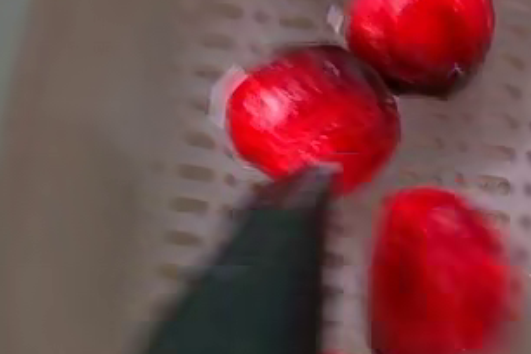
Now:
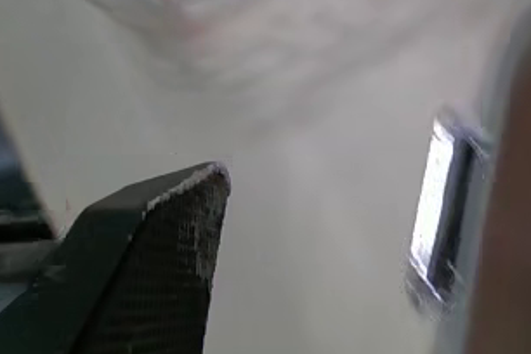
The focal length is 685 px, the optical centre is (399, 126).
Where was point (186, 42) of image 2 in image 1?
out of view
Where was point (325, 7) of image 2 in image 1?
out of view
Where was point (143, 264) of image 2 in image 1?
on the gripper
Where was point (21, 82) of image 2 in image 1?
out of view
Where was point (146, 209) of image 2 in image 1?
on the gripper
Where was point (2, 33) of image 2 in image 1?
out of view
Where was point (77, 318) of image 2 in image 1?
on the gripper
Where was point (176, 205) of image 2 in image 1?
on the gripper
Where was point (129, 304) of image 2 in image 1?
on the gripper
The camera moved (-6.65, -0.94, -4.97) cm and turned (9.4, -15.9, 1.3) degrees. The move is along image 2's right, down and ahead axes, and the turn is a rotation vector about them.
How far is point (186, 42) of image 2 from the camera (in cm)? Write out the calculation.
Same point in image 1: out of view, so can't triangulate
Estimated depth ≈ 27.2 cm
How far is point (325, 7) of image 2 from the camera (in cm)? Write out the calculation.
Same point in image 1: out of view, so can't triangulate
Estimated depth ≈ 26.9 cm
